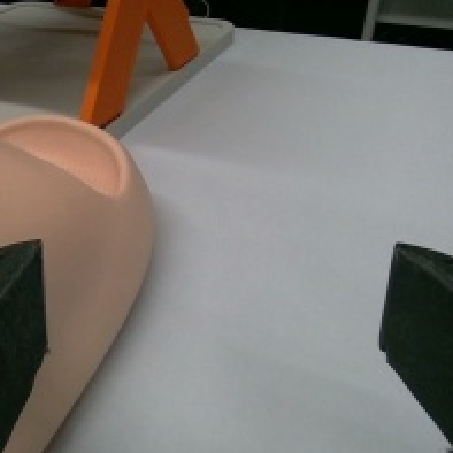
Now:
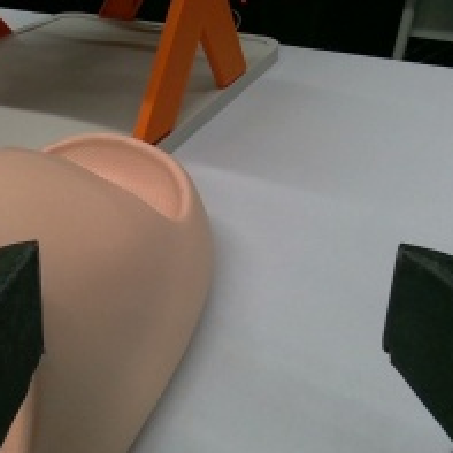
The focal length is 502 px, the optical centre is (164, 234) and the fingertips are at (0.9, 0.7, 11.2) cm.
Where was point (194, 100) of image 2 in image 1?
[145, 82]
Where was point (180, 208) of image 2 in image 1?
[118, 185]
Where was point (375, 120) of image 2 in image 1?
[329, 98]
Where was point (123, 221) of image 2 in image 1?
[57, 200]
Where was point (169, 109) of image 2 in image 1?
[116, 91]
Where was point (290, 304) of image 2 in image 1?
[238, 280]
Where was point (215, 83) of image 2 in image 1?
[166, 66]
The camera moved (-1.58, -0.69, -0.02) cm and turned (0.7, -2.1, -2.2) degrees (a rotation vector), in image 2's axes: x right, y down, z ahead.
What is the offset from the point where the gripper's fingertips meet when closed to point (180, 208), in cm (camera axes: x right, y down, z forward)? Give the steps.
In image 1: (118, 185)
Lens distortion: small
Without the rotation = (118, 185) rotated by (-0.7, 2.1, 2.2) degrees = (138, 190)
Parallax in x = 138 - 180 = -42 px
Pixels from centre = 138 - 164 = -26 px
Depth = (focal length × move right - pixels from centre × move ahead) / parallax = (502 × (-1.58) - (-26) × (-0.02)) / (-42) = (-793.16 - 0.52) / (-42) = -793.68 / (-42) = 18.9 cm
Right of the camera = (x - centre x) × depth / focal length = (180 - 164) × 18.9 / 502 = 0.6 cm
Down from the camera = (y - centre y) × depth / focal length = (208 - 234) × 18.9 / 502 = -1.0 cm
From the fingertips = (right, down, depth) - fingertips = (0.6, -1.0, 18.9) - (0.9, 0.7, 11.2) = (-0.3, -1.7, 7.7) cm
Between the fingers? no
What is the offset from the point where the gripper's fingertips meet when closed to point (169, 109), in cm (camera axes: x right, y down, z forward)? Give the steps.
In image 1: (116, 91)
Lens distortion: small
Without the rotation = (116, 91) rotated by (-0.7, 2.1, 2.2) degrees = (140, 97)
Parallax in x = 140 - 169 = -29 px
Pixels from centre = 140 - 164 = -24 px
Depth = (focal length × move right - pixels from centre × move ahead) / parallax = (502 × (-1.58) - (-24) × (-0.02)) / (-29) = (-793.16 - 0.48) / (-29) = -793.64 / (-29) = 27.4 cm
Right of the camera = (x - centre x) × depth / focal length = (169 - 164) × 27.4 / 502 = 0.3 cm
Down from the camera = (y - centre y) × depth / focal length = (109 - 234) × 27.4 / 502 = -6.8 cm
From the fingertips = (right, down, depth) - fingertips = (0.3, -6.8, 27.4) - (0.9, 0.7, 11.2) = (-0.6, -7.5, 16.2) cm
Between the fingers? no
